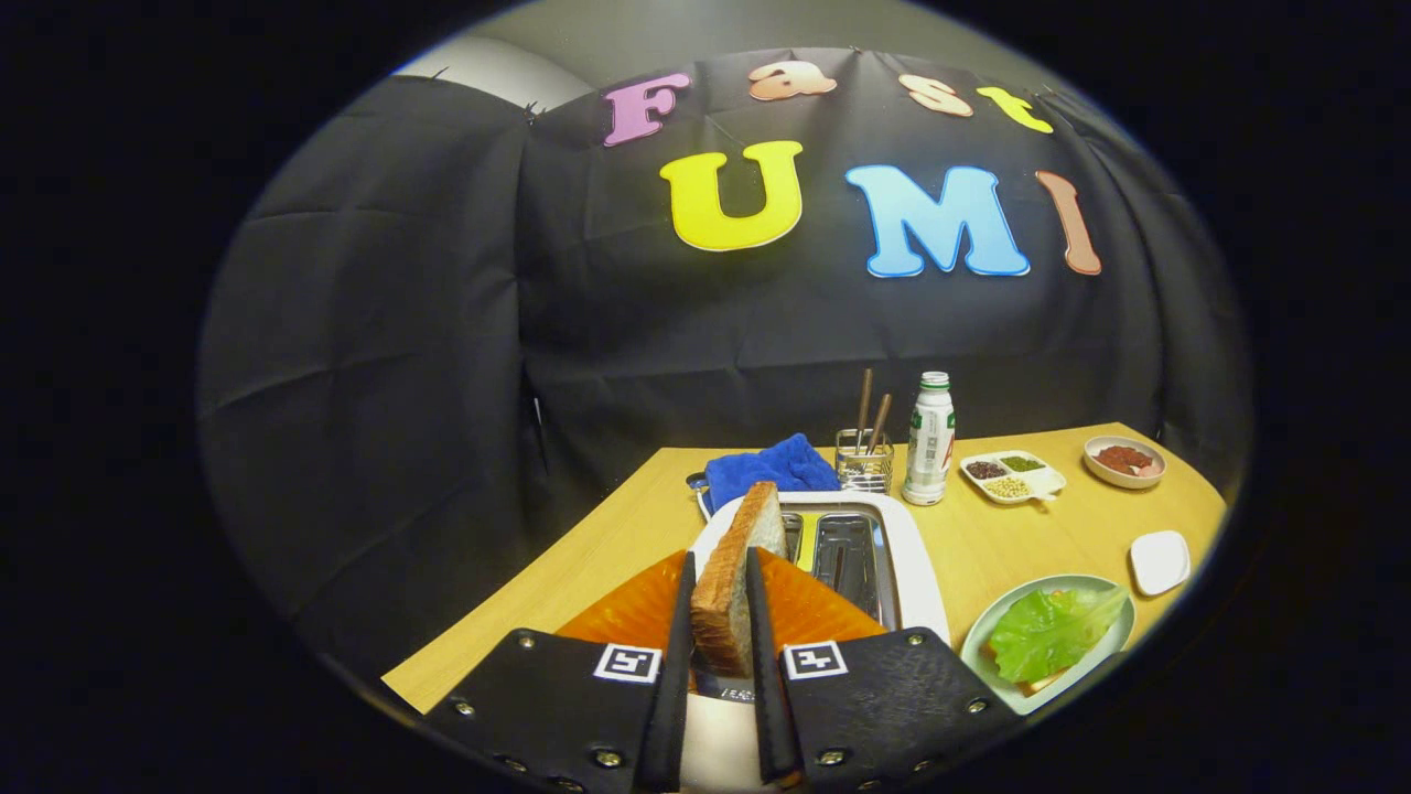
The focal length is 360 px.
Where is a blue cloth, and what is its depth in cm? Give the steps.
Pixel: (790, 464)
Endpoints: (708, 482), (825, 460)
Size in pixels = √((825 − 708)² + (482 − 460)²) = 119 px
Physical size ≈ 16.3 cm
Depth = focal length × physical size / size in pixels = 360 × 16.3 / 119 = 49.3 cm
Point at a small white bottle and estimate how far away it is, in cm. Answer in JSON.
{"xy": [933, 415], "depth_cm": 40.4}
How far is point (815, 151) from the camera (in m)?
0.543
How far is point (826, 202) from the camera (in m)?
0.575
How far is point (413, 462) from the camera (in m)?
0.540
